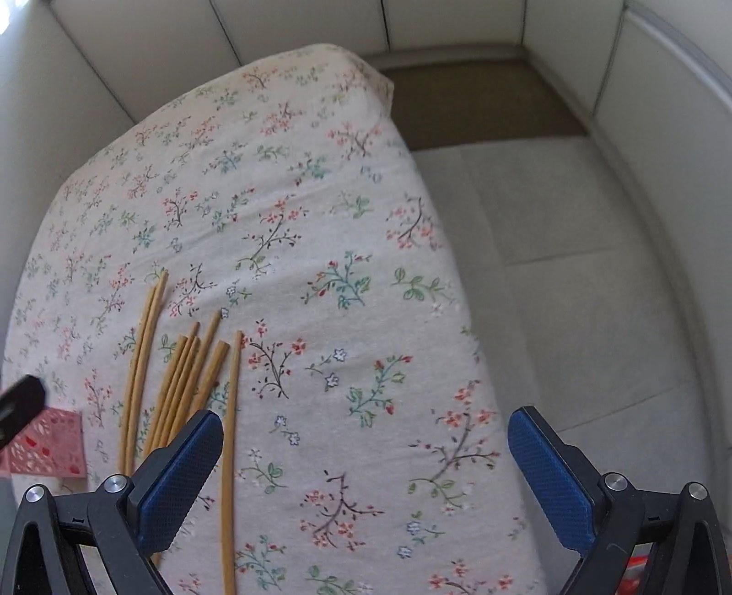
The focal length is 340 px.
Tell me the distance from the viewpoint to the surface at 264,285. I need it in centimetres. 24.3 centimetres.
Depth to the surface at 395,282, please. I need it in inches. 9.0 inches.
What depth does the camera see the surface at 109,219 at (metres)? 0.325 metres.
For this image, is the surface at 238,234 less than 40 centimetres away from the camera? Yes.
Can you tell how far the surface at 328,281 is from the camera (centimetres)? 23.6 centimetres.
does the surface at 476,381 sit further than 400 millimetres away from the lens No.
